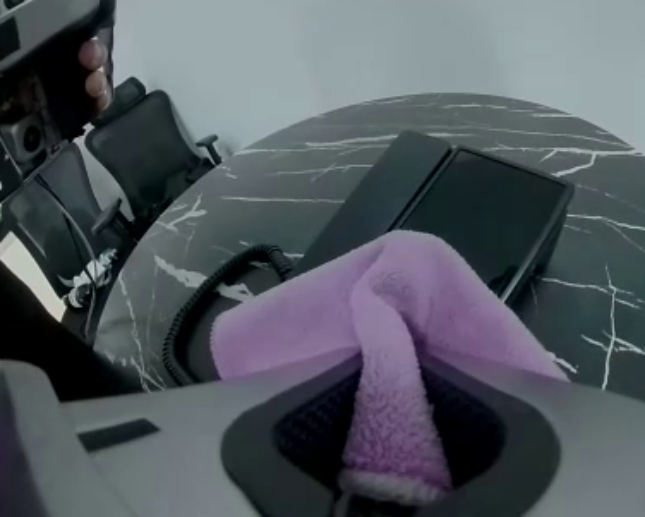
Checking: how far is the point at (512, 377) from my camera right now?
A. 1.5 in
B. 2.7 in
B. 2.7 in
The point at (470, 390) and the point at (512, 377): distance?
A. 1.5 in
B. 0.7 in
B. 0.7 in
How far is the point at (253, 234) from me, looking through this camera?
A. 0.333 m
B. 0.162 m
A. 0.333 m
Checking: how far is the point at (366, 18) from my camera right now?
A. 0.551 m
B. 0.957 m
A. 0.551 m
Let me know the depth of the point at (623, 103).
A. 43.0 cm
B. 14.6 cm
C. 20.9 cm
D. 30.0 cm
D. 30.0 cm
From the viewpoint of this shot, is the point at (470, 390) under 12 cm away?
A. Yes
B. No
A. Yes
